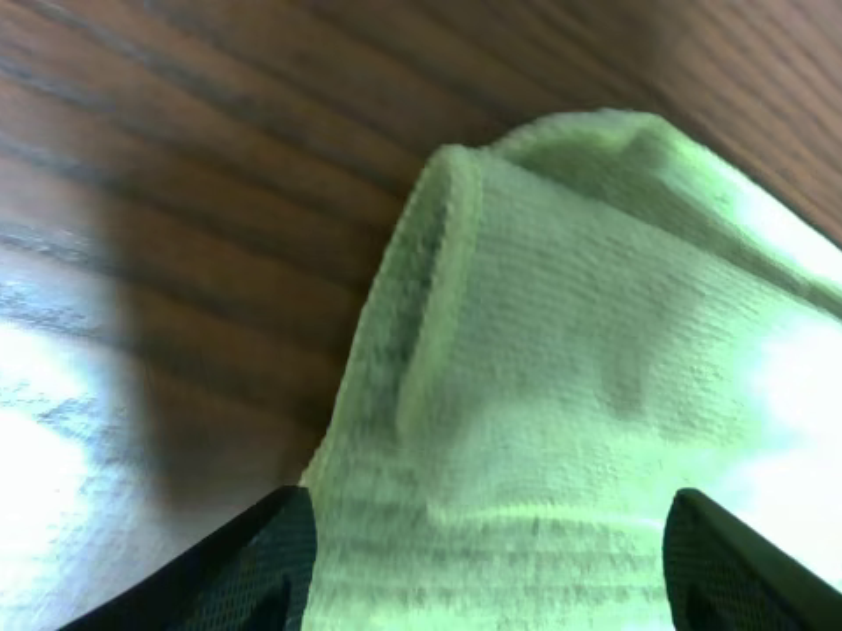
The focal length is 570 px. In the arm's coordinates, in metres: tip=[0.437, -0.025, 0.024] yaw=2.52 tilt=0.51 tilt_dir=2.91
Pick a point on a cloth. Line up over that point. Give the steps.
Cloth: at (630, 344)
Where the gripper would land: (433, 462)
Gap right in the picture ~ 0.045 m
Gap up in the picture ~ 0.020 m
Picture right, in the arm's axes = (cos(yaw), sin(yaw)) = (cos(2.52), sin(2.52)) = (-0.813, 0.582)
Picture up, in the arm's axes = (-sin(yaw), cos(yaw)) = (-0.582, -0.813)
Move = gap right * picture right + gap up * picture up = 0.045 * (-0.813, 0.582) + 0.020 * (-0.582, -0.813) = (-0.048, 0.010) m
Target = tip + move = (0.437, -0.025) + (-0.048, 0.010) = (0.389, -0.015) m
Distance to move = sqrt((-0.048)**2 + 0.010**2) = 0.049 m
Lined up before moving (within 0.02 m)? 0.049 >= 0.02, so no
